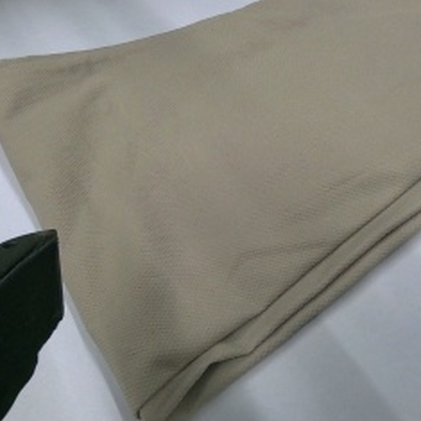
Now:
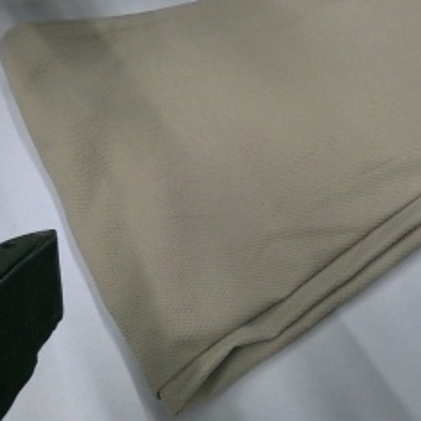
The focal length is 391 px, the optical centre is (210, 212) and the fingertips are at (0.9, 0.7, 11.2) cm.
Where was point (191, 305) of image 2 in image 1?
[168, 325]
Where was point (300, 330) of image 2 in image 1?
[275, 344]
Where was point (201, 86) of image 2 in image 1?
[175, 113]
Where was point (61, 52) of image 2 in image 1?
[40, 85]
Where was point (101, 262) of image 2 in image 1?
[81, 287]
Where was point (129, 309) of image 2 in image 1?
[109, 331]
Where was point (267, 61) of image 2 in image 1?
[238, 86]
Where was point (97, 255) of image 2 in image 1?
[78, 280]
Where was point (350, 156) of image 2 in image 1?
[318, 174]
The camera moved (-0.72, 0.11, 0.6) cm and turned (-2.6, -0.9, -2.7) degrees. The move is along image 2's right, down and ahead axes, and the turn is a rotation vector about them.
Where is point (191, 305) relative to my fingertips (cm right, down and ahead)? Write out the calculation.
Same point in image 1: (168, 325)
Lens distortion: small
With the camera's turn undone = (168, 325) rotated by (2.6, 0.9, 2.7) degrees = (170, 304)
Shift in x = 170 − 191 = -21 px
Pixels from centre = 170 − 210 = -40 px
Depth = (focal length × move right − pixels from centre × move ahead) / shift = (391 × (-0.72) − (-40) × 0.6) / (-21) = (-281.52 − (-24)) / (-21) = -257.52 / (-21) = 12.3 cm
Right of the camera = (x − centre x) × depth / focal length = (191 − 210) × 12.3 / 391 = -0.6 cm
Down from the camera = (y − centre y) × depth / focal length = (305 − 212) × 12.3 / 391 = 2.9 cm
From the fingertips = (right, down, depth) − fingertips = (-0.6, 2.9, 12.3) − (0.9, 0.7, 11.2) = (-1.5, 2.2, 1.1) cm
If I closed now, would that point be between the fingertips? no
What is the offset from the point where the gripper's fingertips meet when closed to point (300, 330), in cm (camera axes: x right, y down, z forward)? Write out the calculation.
Same point in image 1: (275, 344)
Lens distortion: small
With the camera's turn undone = (275, 344) rotated by (2.6, 0.9, 2.7) degrees = (275, 328)
Shift in x = 275 − 300 = -25 px
Pixels from centre = 275 − 210 = 65 px
Depth = (focal length × move right − pixels from centre × move ahead) / shift = (391 × (-0.72) − 65 × 0.6) / (-25) = (-281.52 − 39) / (-25) = -320.52 / (-25) = 12.8 cm
Right of the camera = (x − centre x) × depth / focal length = (300 − 210) × 12.8 / 391 = 2.9 cm
Down from the camera = (y − centre y) × depth / focal length = (330 − 212) × 12.8 / 391 = 3.9 cm
From the fingertips = (right, down, depth) − fingertips = (2.9, 3.9, 12.8) − (0.9, 0.7, 11.2) = (2.0, 3.2, 1.6) cm
If I closed now, would that point be between the fingertips? no
